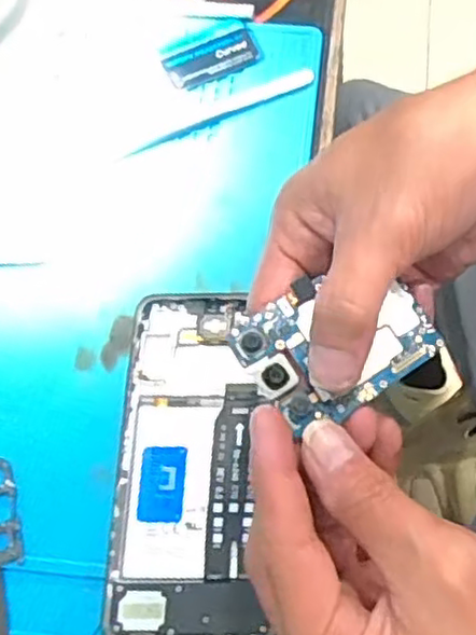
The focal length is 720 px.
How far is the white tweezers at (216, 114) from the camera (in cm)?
41.1
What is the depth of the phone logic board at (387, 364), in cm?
25.6
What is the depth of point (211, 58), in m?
0.421
